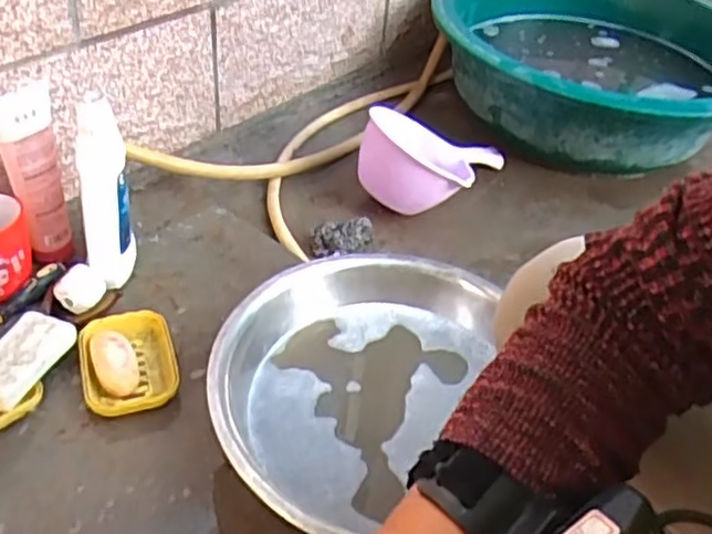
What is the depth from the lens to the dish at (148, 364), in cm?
73.3
